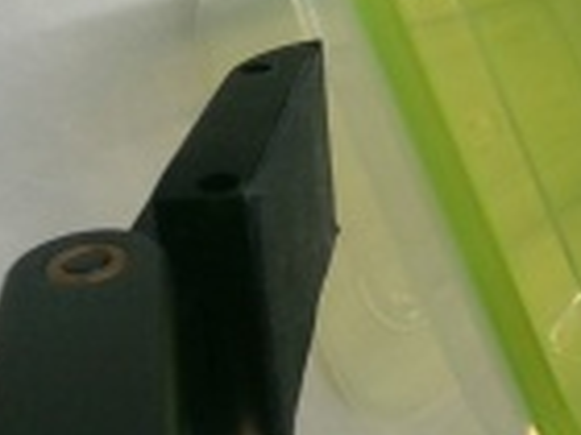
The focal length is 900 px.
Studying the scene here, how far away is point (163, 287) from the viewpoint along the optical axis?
76 millimetres

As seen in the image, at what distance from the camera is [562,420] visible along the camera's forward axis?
11.2cm

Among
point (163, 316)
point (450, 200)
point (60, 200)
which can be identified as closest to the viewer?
point (163, 316)

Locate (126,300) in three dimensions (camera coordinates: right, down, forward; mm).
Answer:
(-12, 6, 74)

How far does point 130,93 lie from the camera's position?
0.470ft

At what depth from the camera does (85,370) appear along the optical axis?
0.221 ft

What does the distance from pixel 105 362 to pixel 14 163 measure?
0.069m

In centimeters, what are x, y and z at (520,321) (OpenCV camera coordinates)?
(2.9, 1.3, 11.1)

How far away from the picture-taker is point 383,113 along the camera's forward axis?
0.350ft

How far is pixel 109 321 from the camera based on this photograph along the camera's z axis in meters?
0.072

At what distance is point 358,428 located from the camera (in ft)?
0.506

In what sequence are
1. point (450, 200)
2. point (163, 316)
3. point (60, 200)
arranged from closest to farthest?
1. point (163, 316)
2. point (450, 200)
3. point (60, 200)

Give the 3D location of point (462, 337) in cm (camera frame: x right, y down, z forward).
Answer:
(2.2, 1.5, 11.3)

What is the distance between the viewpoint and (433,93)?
0.359 ft

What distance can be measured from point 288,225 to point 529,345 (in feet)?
0.133

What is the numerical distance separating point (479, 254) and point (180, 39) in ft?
0.222

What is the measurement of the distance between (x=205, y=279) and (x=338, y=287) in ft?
0.261

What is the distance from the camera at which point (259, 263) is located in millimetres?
79

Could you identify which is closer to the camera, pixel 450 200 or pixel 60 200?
pixel 450 200

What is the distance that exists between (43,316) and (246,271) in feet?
0.054

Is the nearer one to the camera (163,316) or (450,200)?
(163,316)

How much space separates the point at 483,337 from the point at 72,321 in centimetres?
5.6
